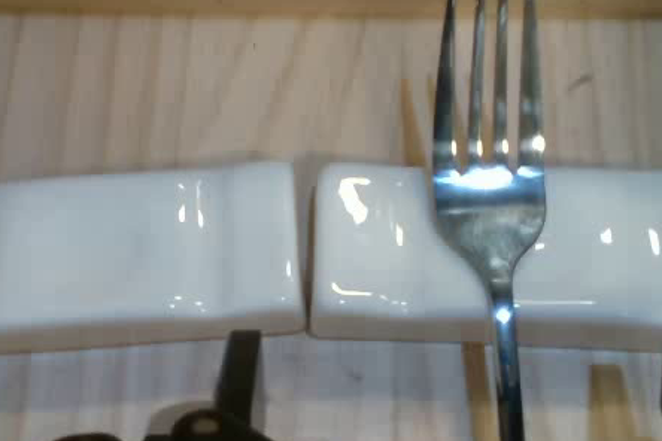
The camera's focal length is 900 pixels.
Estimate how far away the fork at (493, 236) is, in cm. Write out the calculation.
True size ≈ 2.3 cm
Edges: (442, 236), (538, 236)
Size in the image = 538 − 442 = 96 px
Distance from the camera = focal length × true size / size in the image = 900 × 2.3 / 96 = 21.6 cm
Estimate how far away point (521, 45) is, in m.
0.242
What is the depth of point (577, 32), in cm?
25.6
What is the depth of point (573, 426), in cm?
22.4
